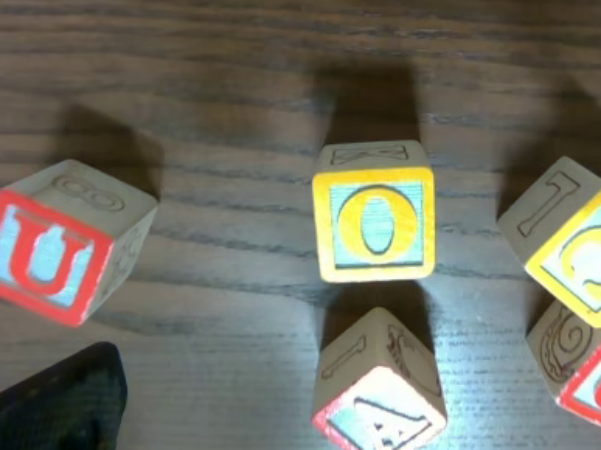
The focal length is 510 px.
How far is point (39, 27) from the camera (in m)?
0.138
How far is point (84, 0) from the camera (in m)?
0.136
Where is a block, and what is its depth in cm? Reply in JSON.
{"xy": [72, 218], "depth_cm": 12.4}
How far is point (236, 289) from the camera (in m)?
0.164
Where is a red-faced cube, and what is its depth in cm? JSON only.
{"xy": [578, 351], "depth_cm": 14.2}
